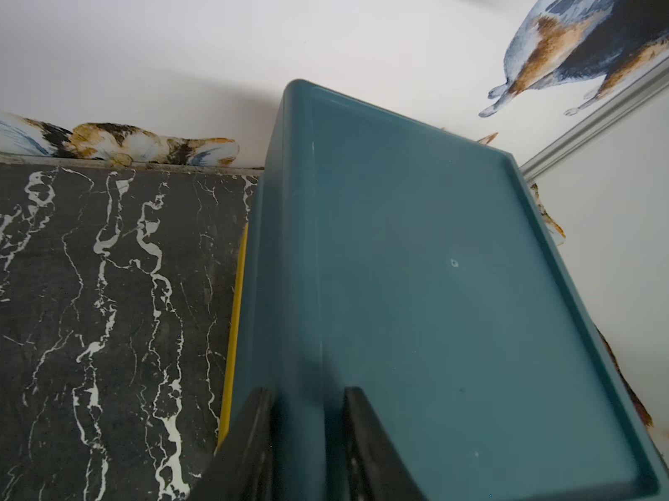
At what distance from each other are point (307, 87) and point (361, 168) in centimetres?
5.2

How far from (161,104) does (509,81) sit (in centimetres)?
47.9

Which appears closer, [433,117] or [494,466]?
[494,466]

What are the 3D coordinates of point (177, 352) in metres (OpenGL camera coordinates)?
(-0.158, -0.095, -0.269)

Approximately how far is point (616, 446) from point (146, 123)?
0.45 metres

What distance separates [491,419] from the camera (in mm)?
122

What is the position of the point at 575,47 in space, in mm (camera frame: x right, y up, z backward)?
(334, 266, -419)

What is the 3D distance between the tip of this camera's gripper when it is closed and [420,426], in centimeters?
4.2

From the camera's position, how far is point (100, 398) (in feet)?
0.75

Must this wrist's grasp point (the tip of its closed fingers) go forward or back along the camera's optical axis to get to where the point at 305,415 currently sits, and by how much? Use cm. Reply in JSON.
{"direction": "back", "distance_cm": 2.0}

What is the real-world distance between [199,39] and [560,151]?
2.307ft

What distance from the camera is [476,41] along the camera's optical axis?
13.97 inches

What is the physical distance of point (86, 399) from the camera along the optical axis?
226 millimetres

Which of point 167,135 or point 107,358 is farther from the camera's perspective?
point 167,135

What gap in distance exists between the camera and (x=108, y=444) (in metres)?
0.22

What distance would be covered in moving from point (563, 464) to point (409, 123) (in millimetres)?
178

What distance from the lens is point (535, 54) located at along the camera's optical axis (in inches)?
15.96

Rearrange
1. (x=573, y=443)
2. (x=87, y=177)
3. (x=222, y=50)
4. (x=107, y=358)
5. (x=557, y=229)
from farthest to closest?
(x=557, y=229) > (x=87, y=177) > (x=222, y=50) > (x=107, y=358) > (x=573, y=443)

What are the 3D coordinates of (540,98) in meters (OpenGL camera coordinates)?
(0.339, 0.237, -0.493)

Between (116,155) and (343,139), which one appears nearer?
(343,139)

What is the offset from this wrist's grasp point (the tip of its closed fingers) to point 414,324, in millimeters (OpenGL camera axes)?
(42, 19, -29)

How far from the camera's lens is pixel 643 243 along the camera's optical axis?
1.828 ft

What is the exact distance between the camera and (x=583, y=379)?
15.6 cm

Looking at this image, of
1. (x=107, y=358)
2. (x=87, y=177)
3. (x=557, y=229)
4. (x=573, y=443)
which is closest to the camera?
(x=573, y=443)

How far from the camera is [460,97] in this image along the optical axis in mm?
427

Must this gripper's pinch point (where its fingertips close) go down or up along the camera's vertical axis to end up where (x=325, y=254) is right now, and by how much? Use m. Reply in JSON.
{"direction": "up", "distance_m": 0.047}

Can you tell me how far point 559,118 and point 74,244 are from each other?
0.78 meters
